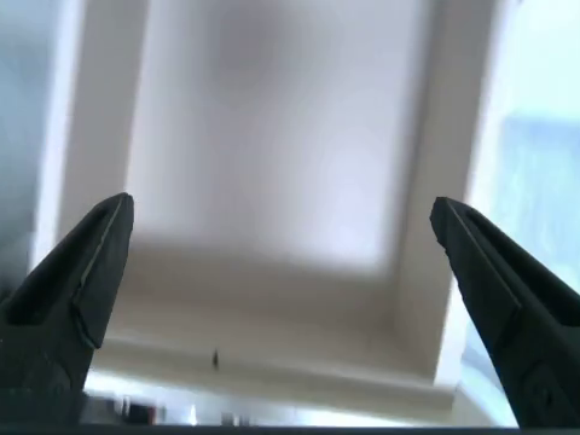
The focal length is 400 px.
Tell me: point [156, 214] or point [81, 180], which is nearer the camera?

point [81, 180]

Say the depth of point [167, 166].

45.7 centimeters

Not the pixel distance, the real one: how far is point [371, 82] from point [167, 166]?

24.9 centimeters

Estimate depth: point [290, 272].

47.4 centimeters

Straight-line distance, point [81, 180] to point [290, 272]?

25.1 centimeters

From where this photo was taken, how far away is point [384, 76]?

43.9 centimeters

